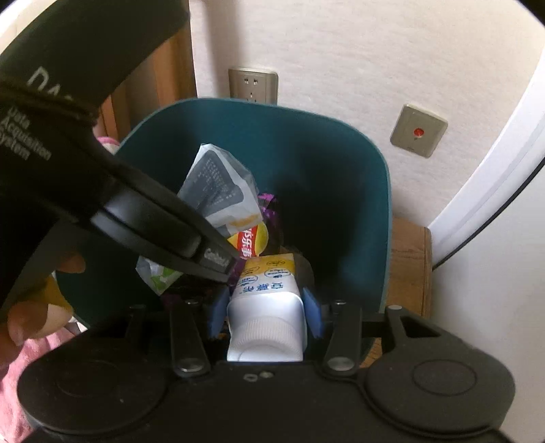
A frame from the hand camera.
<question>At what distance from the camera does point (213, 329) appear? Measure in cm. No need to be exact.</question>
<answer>about 9 cm</answer>
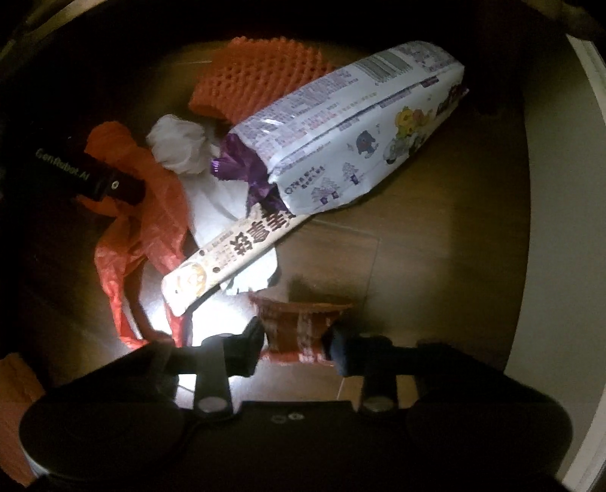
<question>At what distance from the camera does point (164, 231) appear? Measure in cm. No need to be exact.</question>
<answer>about 16 cm</answer>
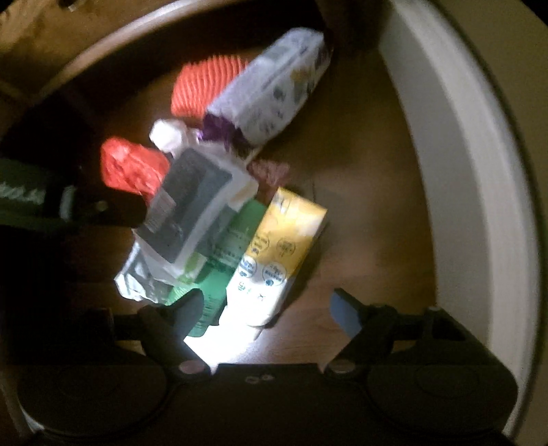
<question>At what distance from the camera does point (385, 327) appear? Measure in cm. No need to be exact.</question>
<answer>about 7 cm</answer>
